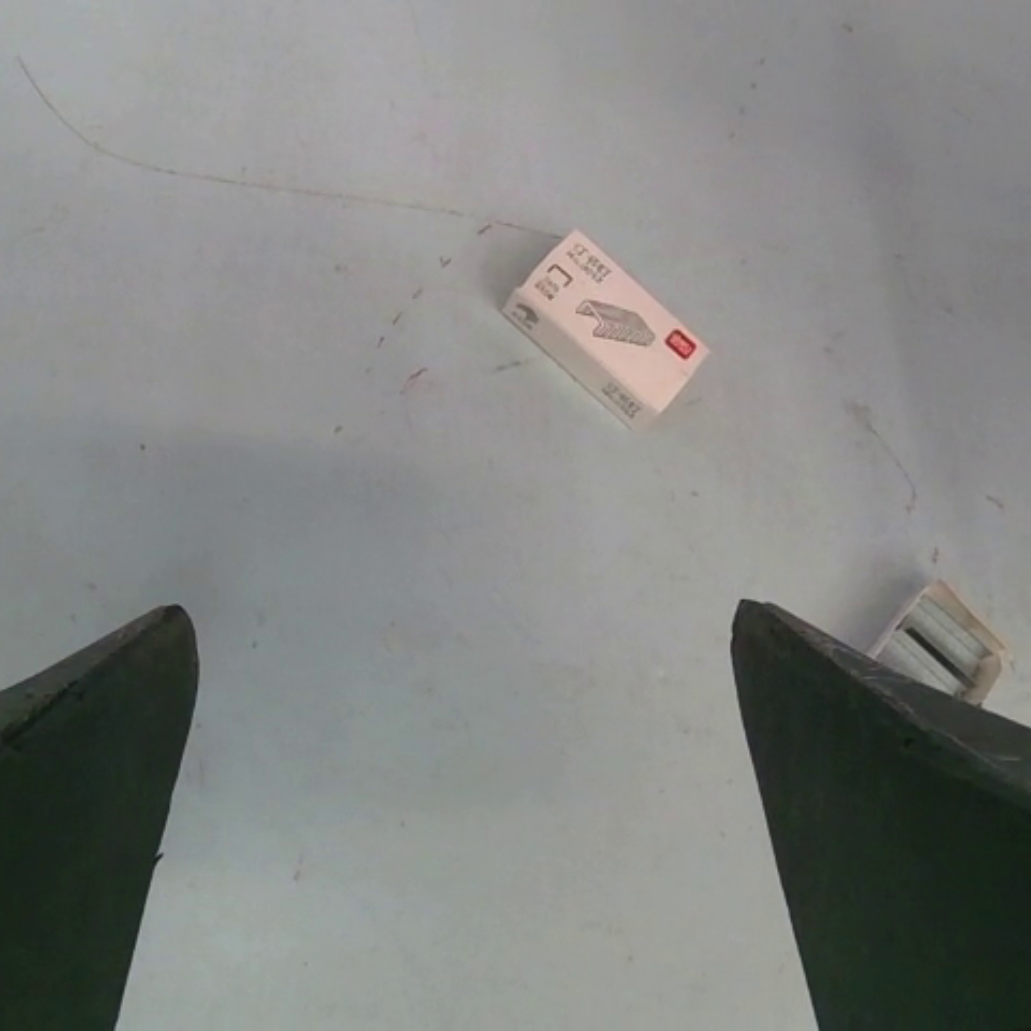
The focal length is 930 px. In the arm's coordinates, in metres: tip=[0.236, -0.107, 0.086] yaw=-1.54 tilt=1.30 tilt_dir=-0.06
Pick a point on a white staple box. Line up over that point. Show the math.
White staple box: pixel (608, 327)
Going straight down, the gripper lands at: (363, 720)
Gap right in the picture ≈ 0.062 m
Gap up in the picture ≈ 0.111 m
Picture right, in the arm's axes = (cos(yaw), sin(yaw)) = (cos(-1.54), sin(-1.54)) = (0.031, -1.000)
Picture up, in the arm's axes = (-sin(yaw), cos(yaw)) = (1.000, 0.031)
Move = gap right × picture right + gap up × picture up = 0.062 × (0.031, -1.000) + 0.111 × (1.000, 0.031) = (0.113, -0.059) m
Target = tip + move = (0.236, -0.107) + (0.113, -0.059) = (0.349, -0.166) m
Length of the move = √(0.113² + (-0.059)²) = 0.127 m
Lined up before moving (within 0.02 m)? 0.127 ≥ 0.02, so no
